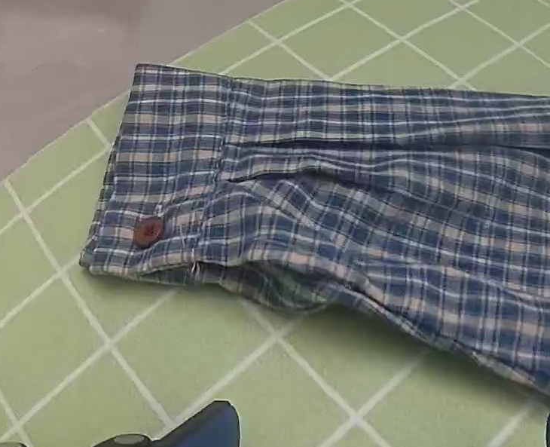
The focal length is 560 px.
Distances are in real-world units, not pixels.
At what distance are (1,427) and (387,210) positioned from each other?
0.17 metres

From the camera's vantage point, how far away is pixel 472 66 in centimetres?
25.5

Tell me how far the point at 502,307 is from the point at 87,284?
0.15 m

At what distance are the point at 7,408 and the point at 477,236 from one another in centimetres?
19.0

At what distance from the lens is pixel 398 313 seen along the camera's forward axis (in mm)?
175

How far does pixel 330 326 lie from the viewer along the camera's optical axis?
191 mm

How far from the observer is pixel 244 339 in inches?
7.51

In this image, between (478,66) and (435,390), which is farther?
(478,66)

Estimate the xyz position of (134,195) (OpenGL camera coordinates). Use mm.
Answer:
(-58, 12, -226)

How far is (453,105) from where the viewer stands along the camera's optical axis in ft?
0.77

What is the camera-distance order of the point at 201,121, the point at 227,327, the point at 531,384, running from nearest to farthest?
the point at 531,384 → the point at 227,327 → the point at 201,121

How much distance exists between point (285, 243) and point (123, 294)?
6.5 centimetres

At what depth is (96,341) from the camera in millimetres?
194

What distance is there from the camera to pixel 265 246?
7.46 inches

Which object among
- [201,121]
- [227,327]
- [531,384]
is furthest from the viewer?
[201,121]

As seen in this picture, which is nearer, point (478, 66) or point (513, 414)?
point (513, 414)

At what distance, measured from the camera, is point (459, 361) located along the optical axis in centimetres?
18.0

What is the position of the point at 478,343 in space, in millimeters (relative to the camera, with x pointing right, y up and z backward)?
(64, -38, -166)

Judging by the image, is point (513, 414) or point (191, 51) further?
point (191, 51)

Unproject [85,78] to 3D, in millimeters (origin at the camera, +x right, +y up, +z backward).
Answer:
(-100, 74, -271)

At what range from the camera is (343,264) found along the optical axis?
185 mm

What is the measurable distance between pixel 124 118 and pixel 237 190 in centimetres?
7.0

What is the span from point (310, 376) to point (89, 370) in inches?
3.13
